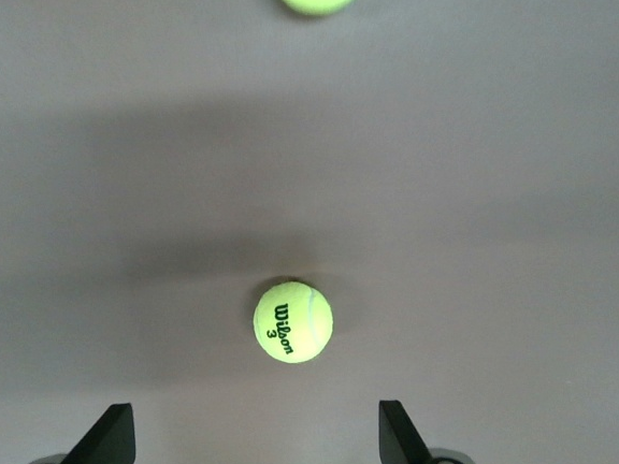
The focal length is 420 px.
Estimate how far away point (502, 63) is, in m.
0.301
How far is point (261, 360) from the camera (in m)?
0.414
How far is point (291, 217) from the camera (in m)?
0.350
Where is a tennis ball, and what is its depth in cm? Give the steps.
Pixel: (292, 319)
Opposite edges: (293, 281), (293, 362)
Apparent size = 362 - 281 = 81 px
Physical size ≈ 6.6 cm
Distance from the camera = focal length * physical size / apparent size = 420 * 6.6 / 81 = 34.2 cm
